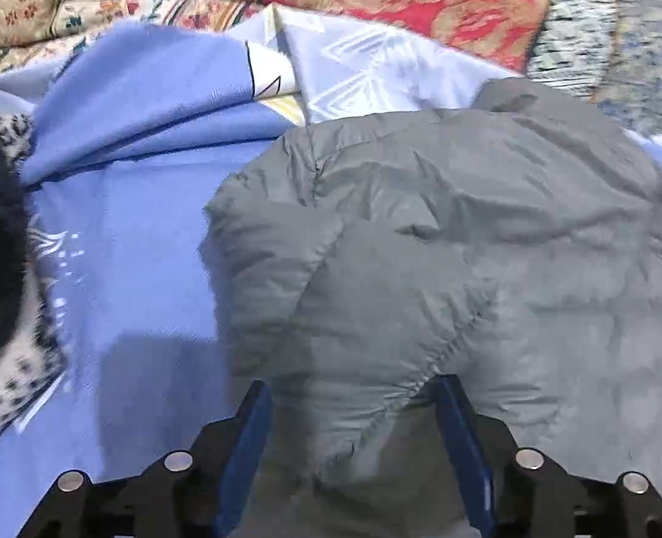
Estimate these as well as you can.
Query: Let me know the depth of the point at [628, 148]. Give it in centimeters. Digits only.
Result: 23.8
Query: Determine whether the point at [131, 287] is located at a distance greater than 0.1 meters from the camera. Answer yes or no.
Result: Yes.
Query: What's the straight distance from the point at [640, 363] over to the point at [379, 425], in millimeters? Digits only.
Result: 189
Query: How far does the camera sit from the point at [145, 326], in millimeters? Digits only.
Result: 196
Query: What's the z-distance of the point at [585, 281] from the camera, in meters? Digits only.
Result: 0.189
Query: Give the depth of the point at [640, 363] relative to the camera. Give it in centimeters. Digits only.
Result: 18.0
